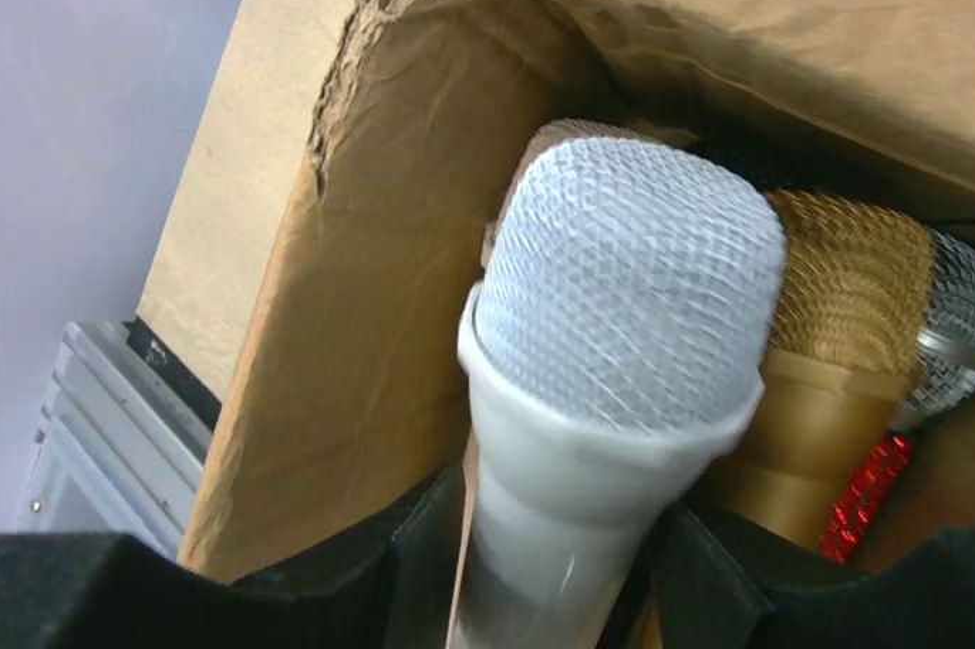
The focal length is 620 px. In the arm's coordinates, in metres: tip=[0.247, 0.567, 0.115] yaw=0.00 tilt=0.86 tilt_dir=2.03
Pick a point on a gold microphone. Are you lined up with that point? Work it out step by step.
Gold microphone: at (842, 354)
Where the gripper would land if lowered straight down: (677, 409)
Gap right in the picture ≈ 0.064 m
Gap up in the picture ≈ 0.028 m
Picture right, in the arm's axes = (cos(yaw), sin(yaw)) = (cos(0.00), sin(0.00)) = (1.000, 0.000)
Picture up, in the arm's axes = (-sin(yaw), cos(yaw)) = (0.000, 1.000)
Move = gap right · picture right + gap up · picture up = 0.064 · (1.000, 0.000) + 0.028 · (0.000, 1.000) = (0.064, 0.028) m
Target = tip + move = (0.247, 0.567) + (0.064, 0.028) = (0.311, 0.595) m
Length of the move = √(0.064² + 0.028²) = 0.070 m
Lined up (within 0.02 m)? 0.070 ≥ 0.02, so no
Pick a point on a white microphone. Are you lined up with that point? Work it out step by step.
White microphone: at (624, 294)
Where the gripper would land if lowered straight down: (677, 409)
Gap right in the picture ≈ 0.039 m, after correcting for the viewing angle (in raw pixels, the point is left of the landing spot)
Gap up in the picture ≈ 0.038 m
Picture right, in the arm's axes = (cos(yaw), sin(yaw)) = (cos(0.00), sin(0.00)) = (1.000, 0.000)
Picture up, in the arm's axes = (-sin(yaw), cos(yaw)) = (0.000, 1.000)
Move = gap right · picture right + gap up · picture up = 0.039 · (1.000, 0.000) + 0.038 · (0.000, 1.000) = (0.039, 0.038) m
Target = tip + move = (0.247, 0.567) + (0.039, 0.038) = (0.286, 0.605) m
Length of the move = √(0.039² + 0.038²) = 0.054 m
Lined up (within 0.02 m)? 0.054 ≥ 0.02, so no
